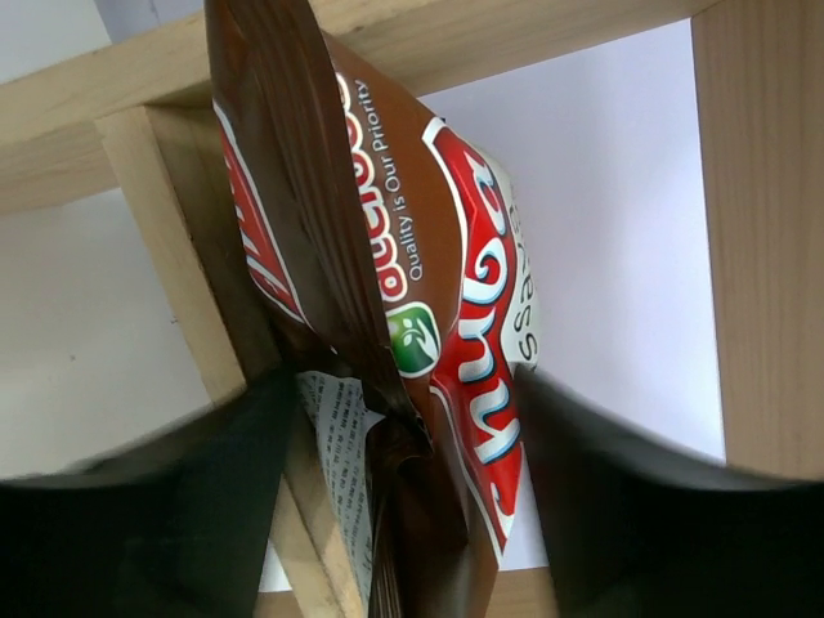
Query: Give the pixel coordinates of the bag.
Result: 426,298
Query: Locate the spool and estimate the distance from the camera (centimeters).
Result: No spool in view, so I can't say.
